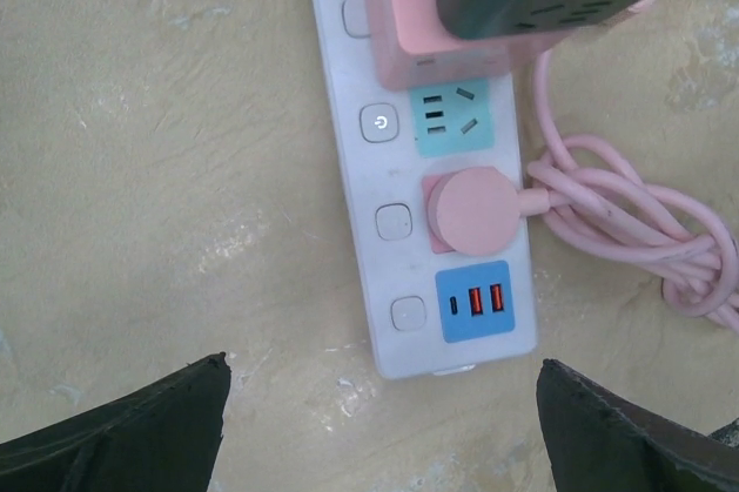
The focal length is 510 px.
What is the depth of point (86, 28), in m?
0.22
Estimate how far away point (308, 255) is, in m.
0.25
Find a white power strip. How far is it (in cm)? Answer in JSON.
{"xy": [449, 300], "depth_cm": 22.9}
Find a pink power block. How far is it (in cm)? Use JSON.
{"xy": [425, 58], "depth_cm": 15.6}
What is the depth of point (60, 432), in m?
0.09
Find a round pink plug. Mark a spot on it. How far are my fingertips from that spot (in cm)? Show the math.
Where the fingertips would meet: at (383, 369), depth ≈ 14.8 cm
Round pink plug: at (474, 208), depth ≈ 20.6 cm
Forward = object depth - fingertip depth = 20.6 - 14.8 = 5.8 cm
Right of the fingertips ≈ 3.4 cm
Down from the fingertips ≈ -5.6 cm
Straight-line distance = √(forward² + right² + down²) = √(5.8² + 3.4² + (-5.6)²) = 8.7 cm
